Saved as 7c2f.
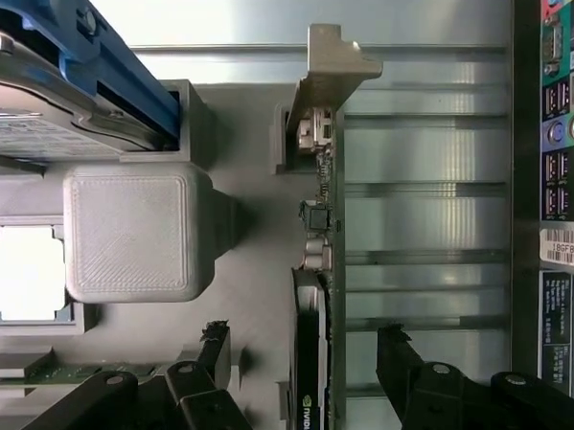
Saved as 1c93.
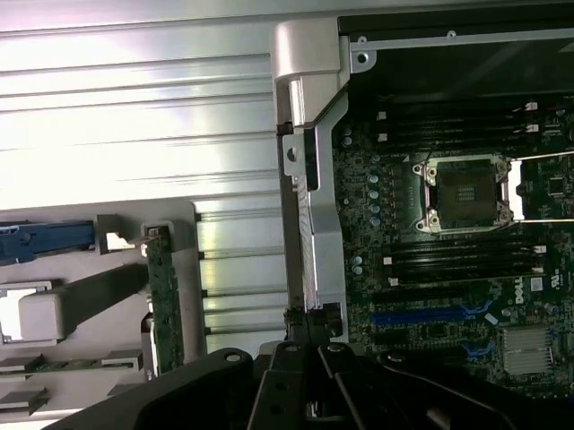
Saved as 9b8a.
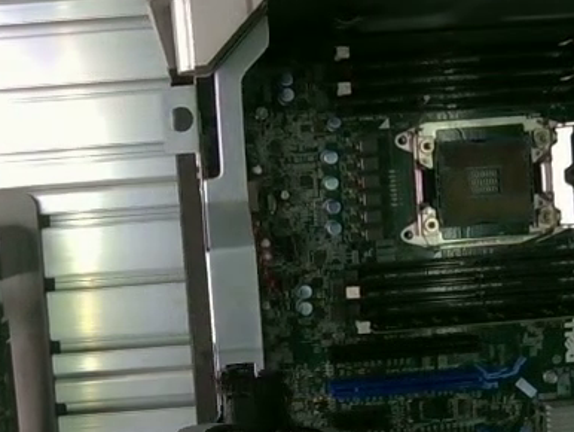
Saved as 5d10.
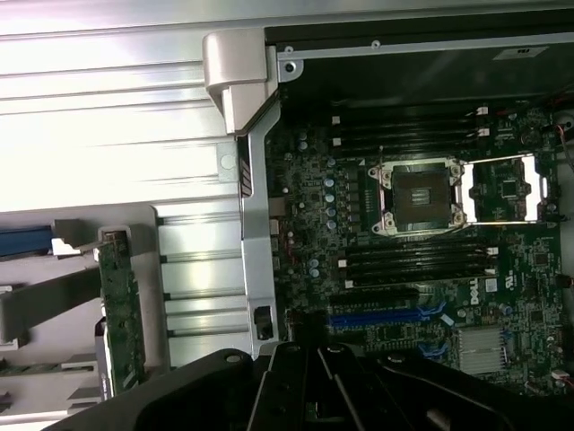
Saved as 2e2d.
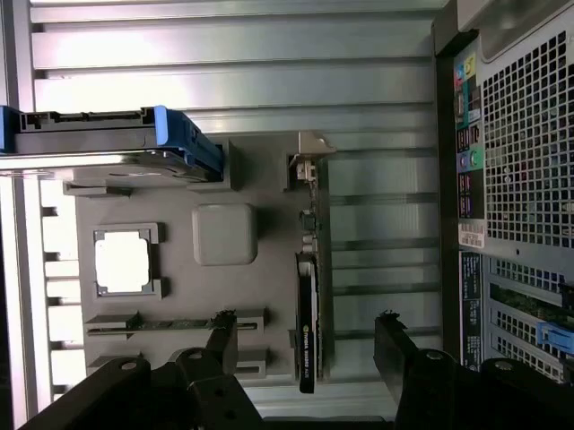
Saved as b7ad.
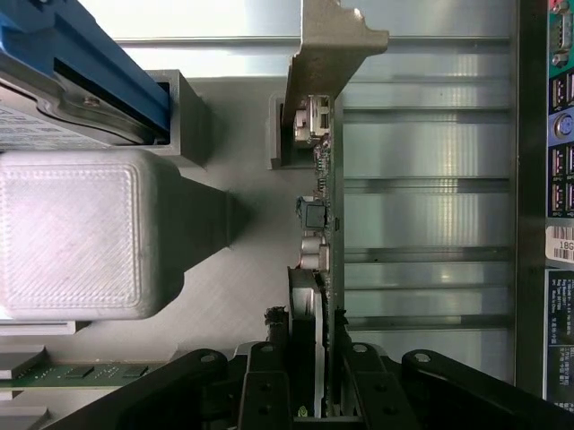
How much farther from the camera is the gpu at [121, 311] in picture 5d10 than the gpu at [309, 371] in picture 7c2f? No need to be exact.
168 mm
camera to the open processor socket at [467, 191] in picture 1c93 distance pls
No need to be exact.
344 mm
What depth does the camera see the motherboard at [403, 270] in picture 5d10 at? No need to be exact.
351 mm
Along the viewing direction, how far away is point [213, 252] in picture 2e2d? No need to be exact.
163 mm
